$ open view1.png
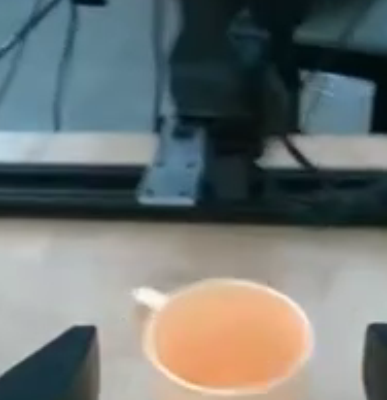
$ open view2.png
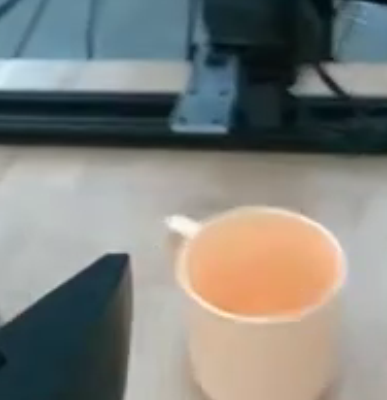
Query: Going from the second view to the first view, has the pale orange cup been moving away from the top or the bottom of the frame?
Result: the top
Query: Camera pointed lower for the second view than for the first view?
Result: yes
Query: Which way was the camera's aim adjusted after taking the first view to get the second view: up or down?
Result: down
